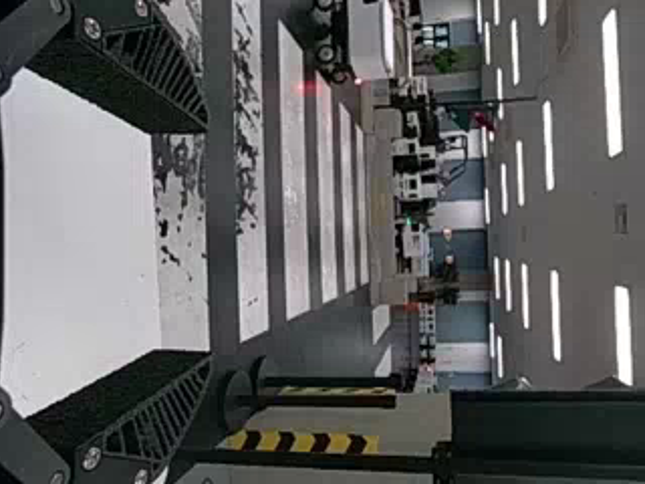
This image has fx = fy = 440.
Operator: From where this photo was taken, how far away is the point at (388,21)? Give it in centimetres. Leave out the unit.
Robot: 416.6
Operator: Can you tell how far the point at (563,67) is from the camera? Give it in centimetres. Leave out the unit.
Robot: 503.2
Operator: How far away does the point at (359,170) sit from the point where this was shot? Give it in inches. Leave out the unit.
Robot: 241.8
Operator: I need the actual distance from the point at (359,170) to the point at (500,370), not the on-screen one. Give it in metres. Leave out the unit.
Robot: 8.228
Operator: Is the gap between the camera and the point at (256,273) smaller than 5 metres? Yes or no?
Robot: Yes
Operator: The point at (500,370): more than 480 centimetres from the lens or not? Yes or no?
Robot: Yes
